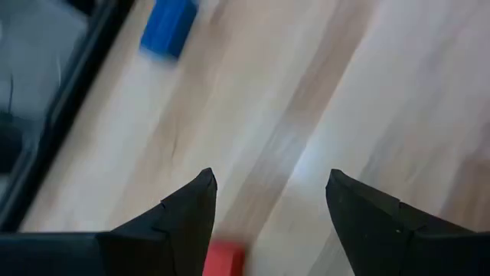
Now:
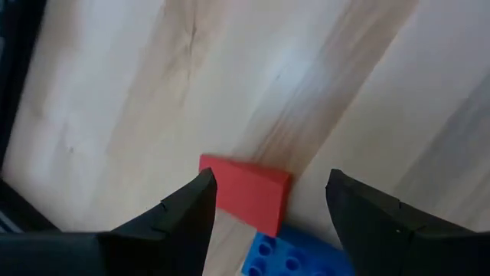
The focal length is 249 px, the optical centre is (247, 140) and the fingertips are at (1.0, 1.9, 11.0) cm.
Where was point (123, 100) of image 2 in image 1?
[122, 188]
